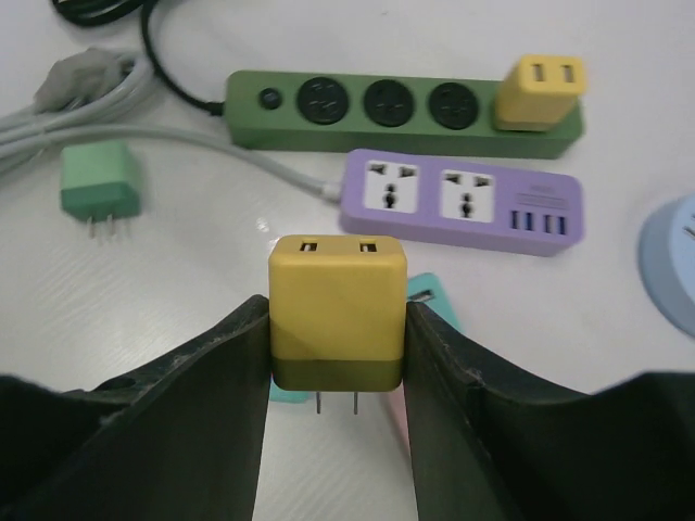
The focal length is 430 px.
Operator: I want the one farther from the camera, point (201, 470) or point (408, 28).
A) point (408, 28)
B) point (201, 470)
Robot: A
Operator: Farther one, point (27, 34) or point (413, 385)?
A) point (27, 34)
B) point (413, 385)
Robot: A
Operator: Out of point (571, 205) and point (151, 18), which is closer in?
A) point (571, 205)
B) point (151, 18)
Robot: A
